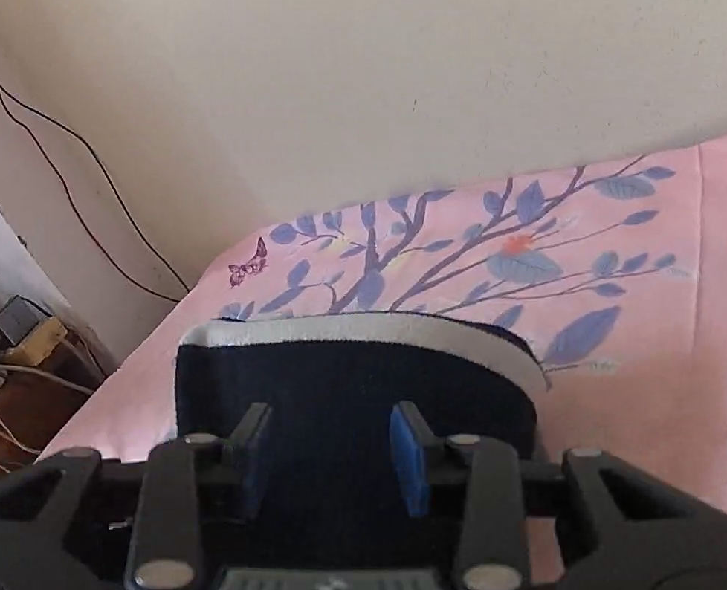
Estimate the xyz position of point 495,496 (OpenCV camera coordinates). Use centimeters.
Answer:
(2.0, 3.0, 7.7)

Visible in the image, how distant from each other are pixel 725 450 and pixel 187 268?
0.672 meters

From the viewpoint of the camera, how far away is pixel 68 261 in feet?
2.280

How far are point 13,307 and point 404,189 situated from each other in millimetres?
585

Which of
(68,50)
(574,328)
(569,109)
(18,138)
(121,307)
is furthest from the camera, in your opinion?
(121,307)

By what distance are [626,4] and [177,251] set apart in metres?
0.605

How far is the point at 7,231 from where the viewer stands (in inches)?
24.61

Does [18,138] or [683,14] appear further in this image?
[18,138]

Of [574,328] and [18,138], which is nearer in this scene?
[574,328]

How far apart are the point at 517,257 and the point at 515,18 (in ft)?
0.597

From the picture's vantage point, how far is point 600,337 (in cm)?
27.3

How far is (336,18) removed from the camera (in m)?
0.425

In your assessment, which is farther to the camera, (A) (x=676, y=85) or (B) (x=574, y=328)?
(A) (x=676, y=85)

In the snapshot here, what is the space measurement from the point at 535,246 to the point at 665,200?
0.100m

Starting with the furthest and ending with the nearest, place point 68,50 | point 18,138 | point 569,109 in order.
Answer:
1. point 18,138
2. point 68,50
3. point 569,109

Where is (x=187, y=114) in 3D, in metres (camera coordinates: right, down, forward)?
(-0.188, -0.195, 0.552)

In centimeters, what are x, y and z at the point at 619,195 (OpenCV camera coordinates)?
(18.8, -7.1, 37.0)

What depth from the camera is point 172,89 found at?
53.7 cm

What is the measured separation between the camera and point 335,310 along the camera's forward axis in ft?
1.456

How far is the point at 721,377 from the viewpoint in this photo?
0.210 metres

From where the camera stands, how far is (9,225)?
62.6cm

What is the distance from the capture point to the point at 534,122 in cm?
42.1

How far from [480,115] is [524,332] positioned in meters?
0.214
